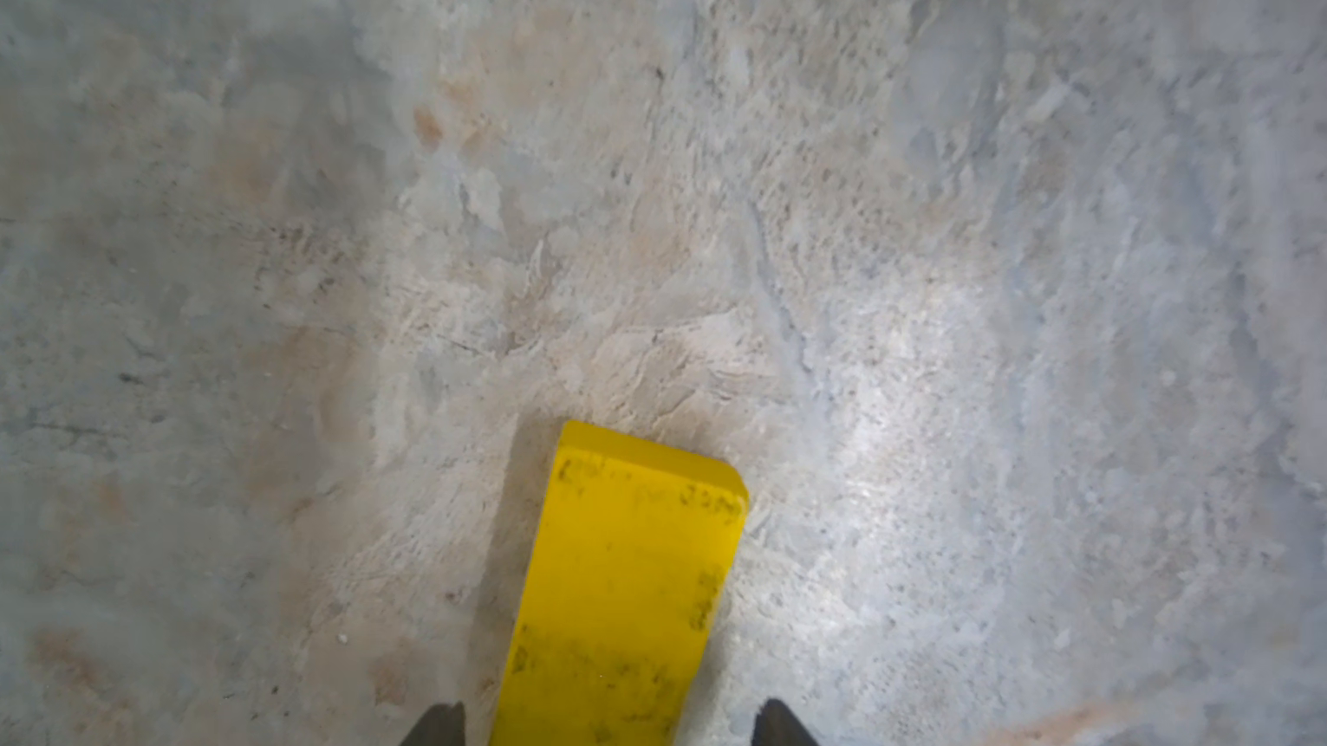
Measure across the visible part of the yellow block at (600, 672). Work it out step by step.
Actual span ≈ 2.8 cm
Opposite edges: (509, 651), (686, 693)
Span in pixels = sqrt((686 - 509)^2 + (693 - 651)^2) = 182 px
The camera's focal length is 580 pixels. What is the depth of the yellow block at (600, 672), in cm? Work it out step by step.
Distance from the camera = focal length * actual span / span in pixels = 580 * 2.8 / 182 = 8.9 cm
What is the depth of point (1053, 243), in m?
0.09
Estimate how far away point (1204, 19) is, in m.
0.08
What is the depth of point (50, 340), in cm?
9.4
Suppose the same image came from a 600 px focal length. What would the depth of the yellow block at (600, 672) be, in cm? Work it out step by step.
Distance from the camera = focal length * actual span / span in pixels = 600 * 2.8 / 182 = 9.2 cm
